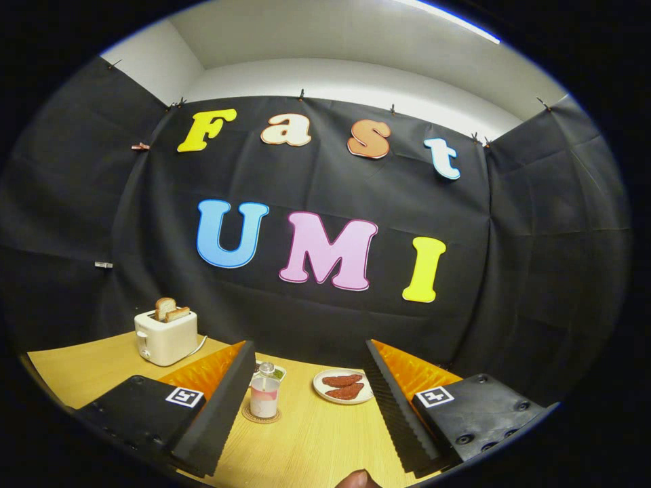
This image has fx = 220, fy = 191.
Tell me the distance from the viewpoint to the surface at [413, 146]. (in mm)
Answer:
891
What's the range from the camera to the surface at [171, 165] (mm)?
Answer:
883
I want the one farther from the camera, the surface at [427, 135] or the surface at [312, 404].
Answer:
surface at [427, 135]
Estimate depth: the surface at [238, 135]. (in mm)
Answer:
895
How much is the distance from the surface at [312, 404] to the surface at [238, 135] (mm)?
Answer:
1219
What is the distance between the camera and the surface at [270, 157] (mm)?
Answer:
876
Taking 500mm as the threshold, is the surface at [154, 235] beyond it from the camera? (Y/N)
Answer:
Y
